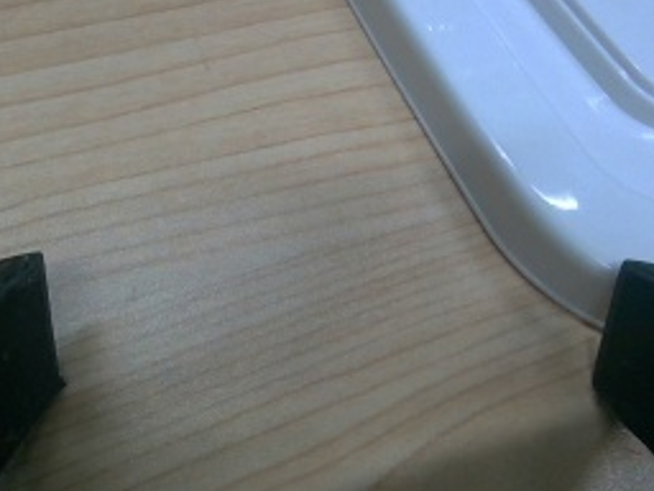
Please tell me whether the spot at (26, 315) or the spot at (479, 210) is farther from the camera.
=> The spot at (479, 210)
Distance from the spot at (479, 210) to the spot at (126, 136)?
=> 7.4 centimetres
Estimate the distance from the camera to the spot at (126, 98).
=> 11.9 centimetres
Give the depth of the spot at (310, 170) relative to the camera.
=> 11.5 centimetres
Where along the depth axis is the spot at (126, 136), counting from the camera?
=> 11.5 centimetres
